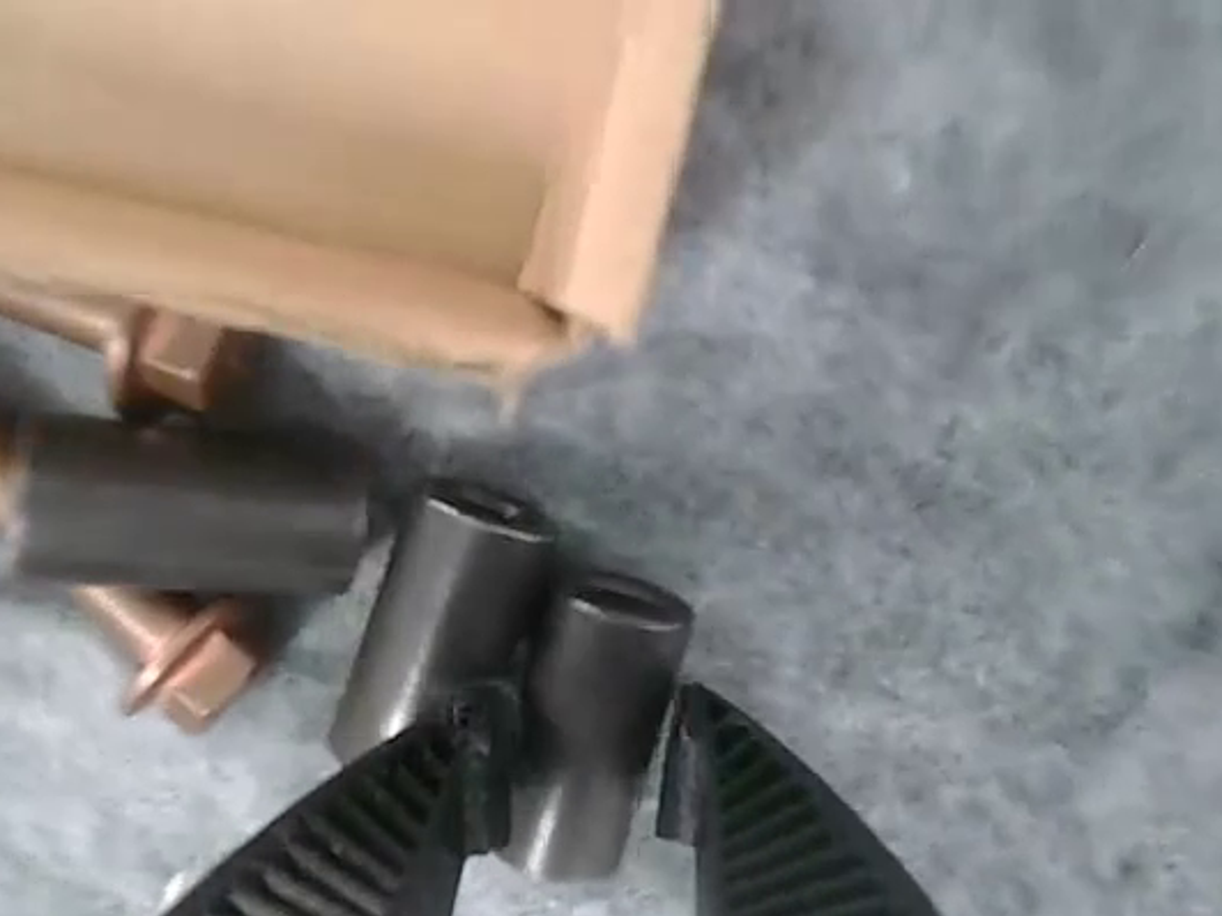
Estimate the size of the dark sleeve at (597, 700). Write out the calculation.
Actual size ≈ 3.6 cm
Edge pixels: (548, 877), (632, 577)
Size in the image = √((632 − 548)² + (877 − 577)²) = 312 px
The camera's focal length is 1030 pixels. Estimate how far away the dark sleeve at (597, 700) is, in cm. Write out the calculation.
Depth = focal length × actual size / size in the image = 1030 × 3.6 / 312 = 11.9 cm
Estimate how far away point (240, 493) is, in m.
0.109
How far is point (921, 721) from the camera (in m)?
0.134
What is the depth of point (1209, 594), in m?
0.129
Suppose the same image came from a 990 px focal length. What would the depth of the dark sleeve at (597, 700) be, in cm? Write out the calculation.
Depth = focal length × actual size / size in the image = 990 × 3.6 / 312 = 11.4 cm
